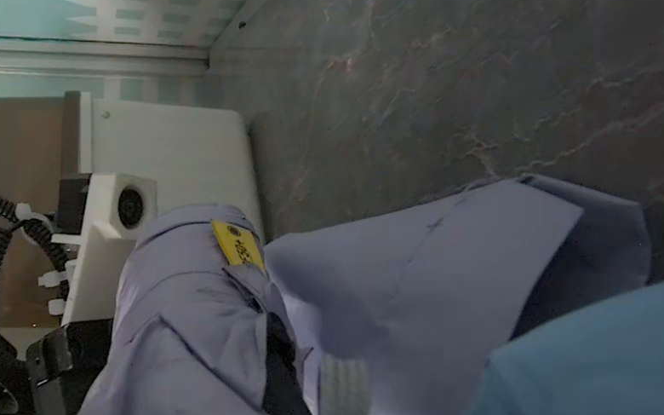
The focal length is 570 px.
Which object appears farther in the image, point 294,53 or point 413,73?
point 294,53

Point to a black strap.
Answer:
[286, 365]

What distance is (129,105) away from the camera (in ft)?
1.41

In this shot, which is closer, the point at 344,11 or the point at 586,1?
the point at 586,1

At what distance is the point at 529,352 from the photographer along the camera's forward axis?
11.0 cm

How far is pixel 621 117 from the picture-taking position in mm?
161

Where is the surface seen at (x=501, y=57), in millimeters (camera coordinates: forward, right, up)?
(200, 50, 43)

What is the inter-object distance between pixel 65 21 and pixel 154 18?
0.11 meters

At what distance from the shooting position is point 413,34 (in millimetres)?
250

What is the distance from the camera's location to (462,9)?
8.63 inches

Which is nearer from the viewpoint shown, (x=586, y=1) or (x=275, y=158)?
(x=586, y=1)

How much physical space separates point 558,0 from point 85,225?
22.0 cm

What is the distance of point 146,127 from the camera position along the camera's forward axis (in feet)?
1.40

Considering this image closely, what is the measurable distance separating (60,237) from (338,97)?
0.17 metres

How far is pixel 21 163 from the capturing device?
14.71 inches

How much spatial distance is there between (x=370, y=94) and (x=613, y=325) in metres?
0.19

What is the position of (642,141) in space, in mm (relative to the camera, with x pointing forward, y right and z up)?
(155, 70, 13)

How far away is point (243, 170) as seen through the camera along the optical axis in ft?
1.45
